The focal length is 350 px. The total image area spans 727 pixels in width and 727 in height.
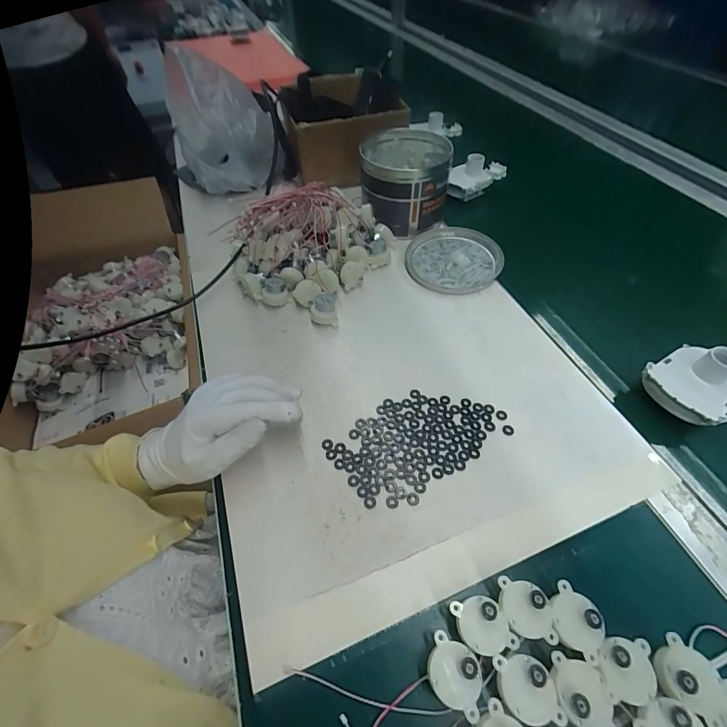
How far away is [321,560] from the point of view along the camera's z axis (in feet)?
0.915

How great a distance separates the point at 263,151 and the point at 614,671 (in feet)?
2.201

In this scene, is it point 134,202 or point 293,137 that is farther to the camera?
point 134,202

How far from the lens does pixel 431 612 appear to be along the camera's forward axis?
0.843ft

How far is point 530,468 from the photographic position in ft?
1.042

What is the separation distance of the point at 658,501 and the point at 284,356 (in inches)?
14.85

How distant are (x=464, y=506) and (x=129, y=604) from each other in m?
0.248

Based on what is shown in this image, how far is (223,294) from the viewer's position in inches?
18.16

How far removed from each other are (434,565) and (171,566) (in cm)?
20.0

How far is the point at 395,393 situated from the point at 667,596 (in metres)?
0.261

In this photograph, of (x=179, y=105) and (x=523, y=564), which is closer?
(x=523, y=564)

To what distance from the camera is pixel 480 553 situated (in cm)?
27.9

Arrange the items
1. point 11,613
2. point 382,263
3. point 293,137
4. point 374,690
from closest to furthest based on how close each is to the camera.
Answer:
point 11,613 < point 374,690 < point 382,263 < point 293,137

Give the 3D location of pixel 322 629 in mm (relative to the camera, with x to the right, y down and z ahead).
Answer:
(-30, 194, 254)

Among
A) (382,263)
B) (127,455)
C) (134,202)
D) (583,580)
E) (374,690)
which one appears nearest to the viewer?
(374,690)

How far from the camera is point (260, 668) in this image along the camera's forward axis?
24.3cm

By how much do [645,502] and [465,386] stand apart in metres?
0.178

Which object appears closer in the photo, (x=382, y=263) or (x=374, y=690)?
(x=374, y=690)

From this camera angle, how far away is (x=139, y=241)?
2.297 feet

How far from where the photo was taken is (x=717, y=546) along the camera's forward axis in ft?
0.905

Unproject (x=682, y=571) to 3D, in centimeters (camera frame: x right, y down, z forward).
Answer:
(24.4, 15.9, 26.7)

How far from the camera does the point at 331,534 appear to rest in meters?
0.291

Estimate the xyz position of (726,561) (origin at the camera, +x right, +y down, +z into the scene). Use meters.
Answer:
(0.280, 0.153, 0.269)
